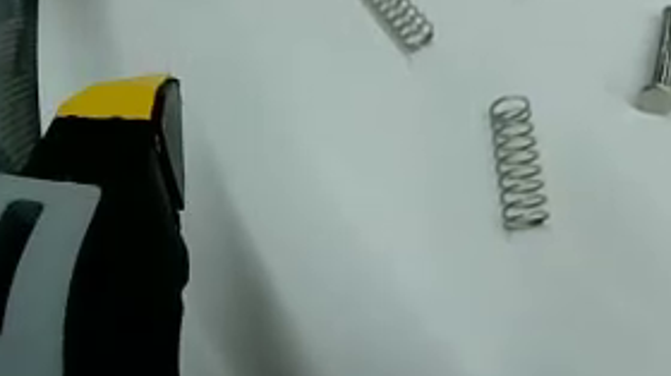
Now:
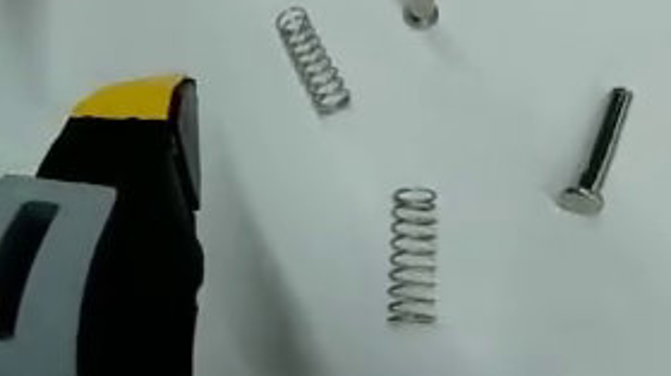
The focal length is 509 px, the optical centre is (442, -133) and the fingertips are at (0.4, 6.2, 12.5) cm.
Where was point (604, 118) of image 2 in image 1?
[662, 31]
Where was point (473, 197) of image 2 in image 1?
[559, 107]
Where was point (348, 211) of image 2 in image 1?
[442, 134]
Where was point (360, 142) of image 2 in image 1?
[447, 71]
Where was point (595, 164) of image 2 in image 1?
[663, 65]
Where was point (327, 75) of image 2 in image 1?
[409, 16]
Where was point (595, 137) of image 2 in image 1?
[657, 48]
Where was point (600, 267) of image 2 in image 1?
out of view
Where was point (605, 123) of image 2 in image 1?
[663, 35]
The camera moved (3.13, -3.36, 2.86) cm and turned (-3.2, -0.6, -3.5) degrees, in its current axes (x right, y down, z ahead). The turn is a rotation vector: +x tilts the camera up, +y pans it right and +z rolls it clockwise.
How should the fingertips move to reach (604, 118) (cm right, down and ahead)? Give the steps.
Same point in image 1: (662, 31)
Lens distortion: too large to triangulate
Depth ≈ 18.4 cm
Right of the camera ≈ 6.7 cm
Down from the camera ≈ 10.4 cm
Offset = (right, down, depth) - fingertips = (6.7, 10.4, 18.4) - (0.4, 6.2, 12.5) = (6.3, 4.2, 5.9) cm
Is that point where the fingertips would close? no
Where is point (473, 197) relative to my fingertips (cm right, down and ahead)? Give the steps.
Same point in image 1: (559, 107)
Lens distortion: too large to triangulate
Depth ≈ 15.9 cm
Right of the camera ≈ 1.1 cm
Down from the camera ≈ 12.2 cm
Offset = (right, down, depth) - fingertips = (1.1, 12.2, 15.9) - (0.4, 6.2, 12.5) = (0.7, 6.0, 3.4) cm
Is that point where the fingertips would close? no
